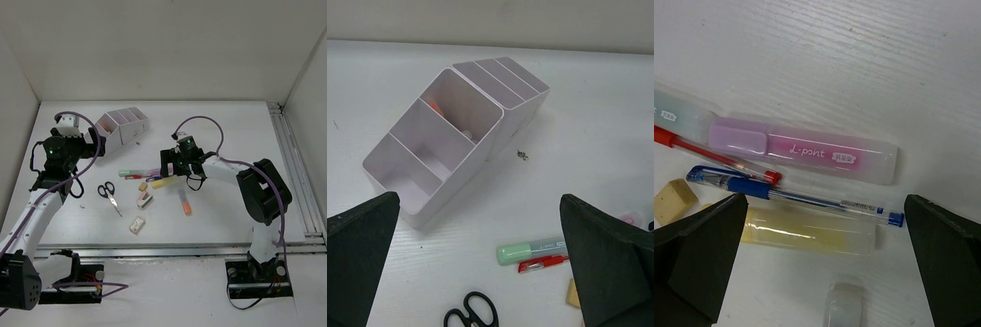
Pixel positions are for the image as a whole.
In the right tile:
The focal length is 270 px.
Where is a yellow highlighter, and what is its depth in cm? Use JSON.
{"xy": [806, 232], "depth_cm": 16.2}
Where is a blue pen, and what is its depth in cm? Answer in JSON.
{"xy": [793, 196], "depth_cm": 17.0}
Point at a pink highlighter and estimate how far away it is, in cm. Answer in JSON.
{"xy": [806, 151], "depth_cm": 15.2}
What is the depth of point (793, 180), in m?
0.172
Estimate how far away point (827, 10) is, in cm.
14.8
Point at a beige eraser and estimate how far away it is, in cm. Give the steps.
Location: (671, 199)
Opposite edges: (656, 218), (688, 186)
Apparent span = √((688 - 656)² + (218 - 186)²) = 45 px
Actual span ≈ 3.4 cm
Depth = focal length × actual span / apparent span = 270 × 3.4 / 45 = 20.4 cm
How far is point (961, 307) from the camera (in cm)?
8.7
